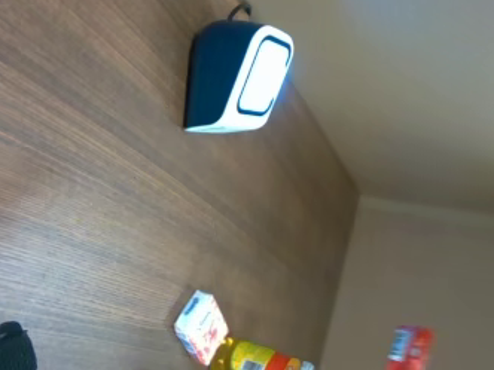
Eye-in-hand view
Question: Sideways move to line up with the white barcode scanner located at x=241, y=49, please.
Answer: 0.063 m to the left

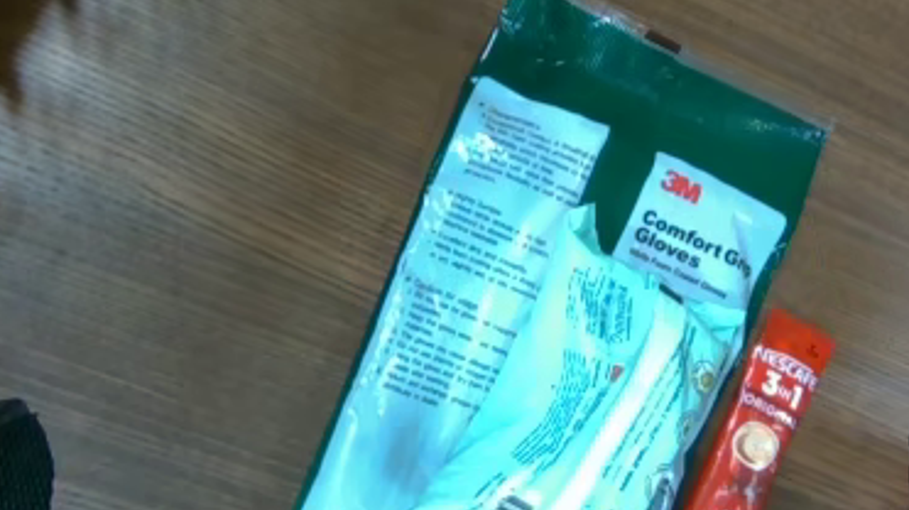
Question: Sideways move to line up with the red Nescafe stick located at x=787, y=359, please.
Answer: 0.110 m to the right

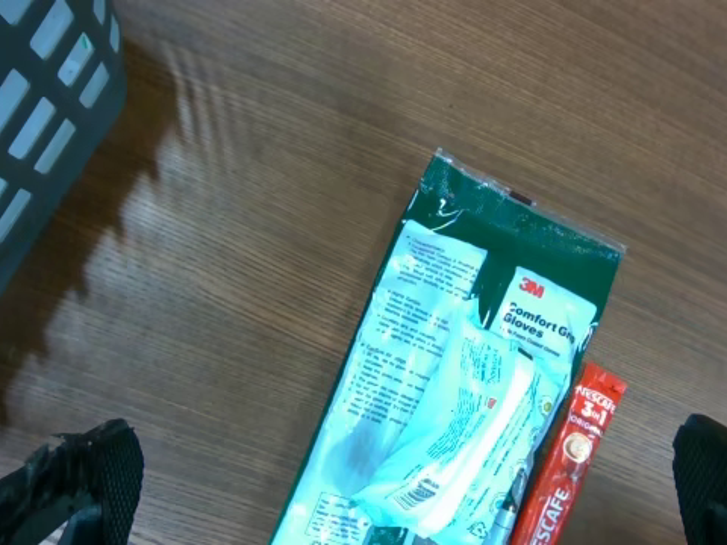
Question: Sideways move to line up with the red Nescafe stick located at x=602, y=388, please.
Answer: 0.114 m to the right

